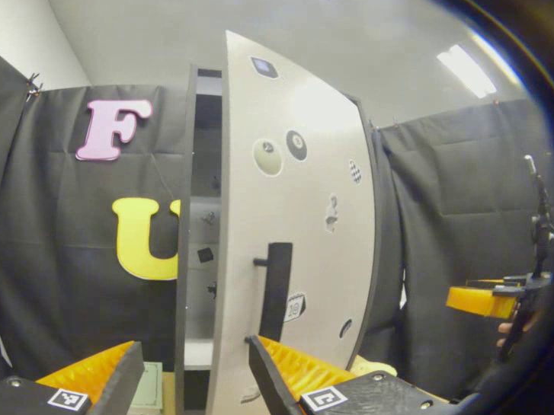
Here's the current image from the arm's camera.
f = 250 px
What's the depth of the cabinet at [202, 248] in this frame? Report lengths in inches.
26 inches
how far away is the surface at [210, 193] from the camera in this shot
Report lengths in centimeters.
70 centimeters
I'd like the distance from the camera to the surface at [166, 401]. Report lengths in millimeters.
479 millimeters
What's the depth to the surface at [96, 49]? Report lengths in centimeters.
142 centimeters
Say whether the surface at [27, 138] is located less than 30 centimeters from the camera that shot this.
Nope
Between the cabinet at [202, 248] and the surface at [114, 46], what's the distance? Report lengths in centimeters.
245 centimeters
